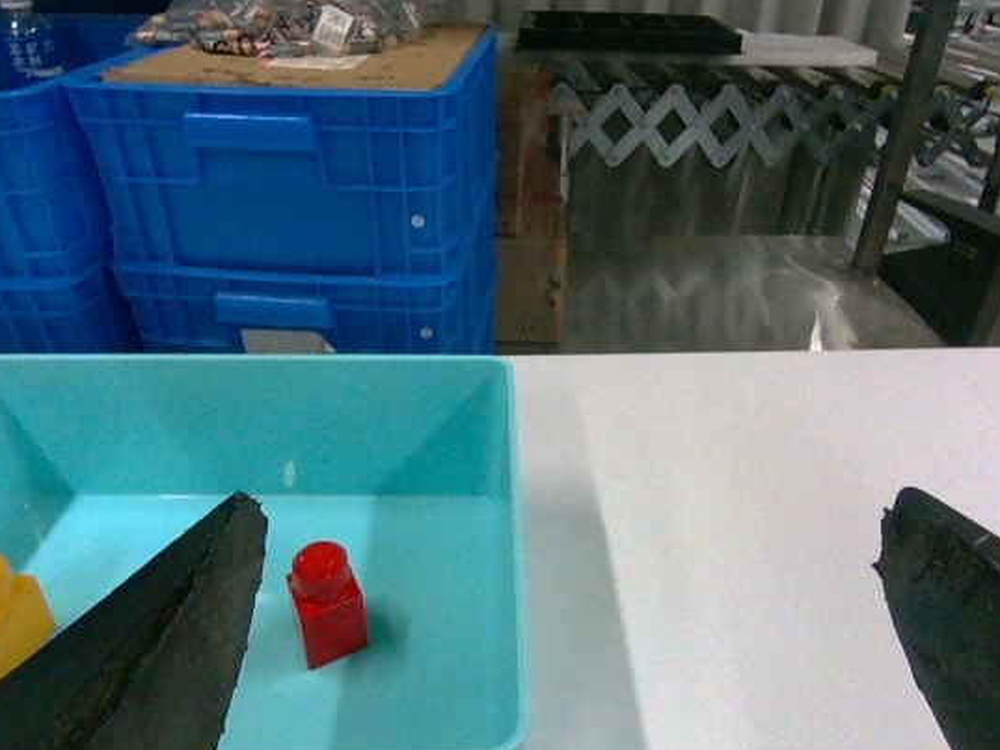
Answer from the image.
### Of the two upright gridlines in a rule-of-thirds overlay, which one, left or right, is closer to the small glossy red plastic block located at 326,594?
Left.

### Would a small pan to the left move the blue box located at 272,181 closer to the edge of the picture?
No.

